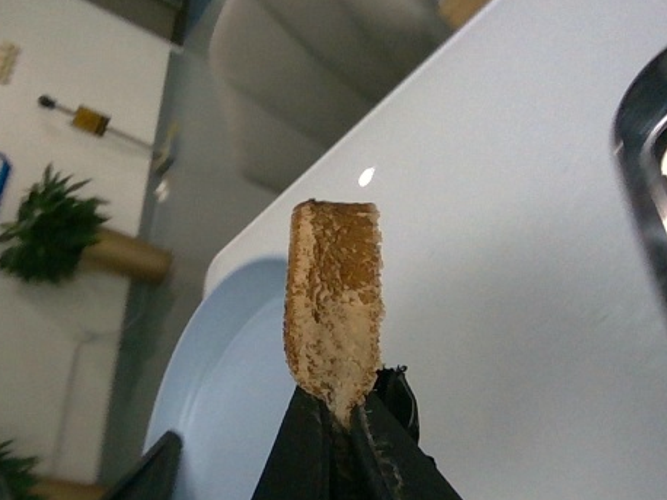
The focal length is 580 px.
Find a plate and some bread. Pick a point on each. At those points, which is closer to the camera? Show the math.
Plate: at (227, 385), depth: about 32.4 cm
Bread: at (335, 309), depth: about 9.6 cm
Depths: 9.6 < 32.4
Closer: bread
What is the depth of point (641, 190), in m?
0.24
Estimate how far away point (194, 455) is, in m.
0.33
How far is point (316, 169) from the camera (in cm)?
85.5
